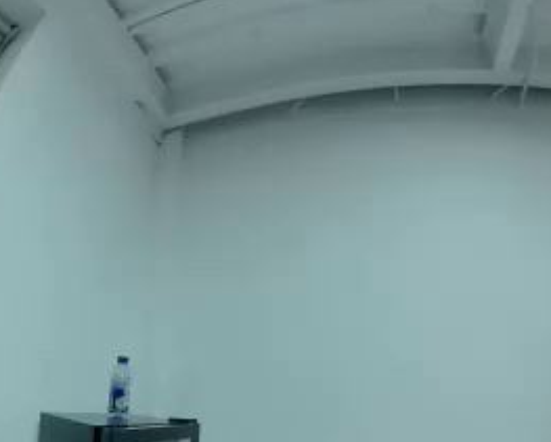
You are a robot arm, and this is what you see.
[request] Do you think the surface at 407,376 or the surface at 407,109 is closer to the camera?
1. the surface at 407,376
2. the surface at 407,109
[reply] 1.
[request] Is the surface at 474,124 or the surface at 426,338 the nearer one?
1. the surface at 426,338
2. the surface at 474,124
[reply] 1.
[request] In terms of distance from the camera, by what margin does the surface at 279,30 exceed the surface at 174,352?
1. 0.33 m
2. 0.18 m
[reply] 1.
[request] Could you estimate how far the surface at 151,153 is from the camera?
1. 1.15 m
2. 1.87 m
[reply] 2.
